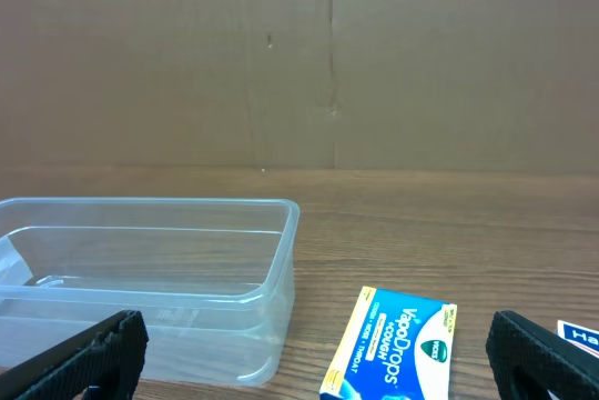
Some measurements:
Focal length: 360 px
(1) How far away is the container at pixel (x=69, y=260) from the hand's fingertips (inches)? Just the number.
Solution: 16.3
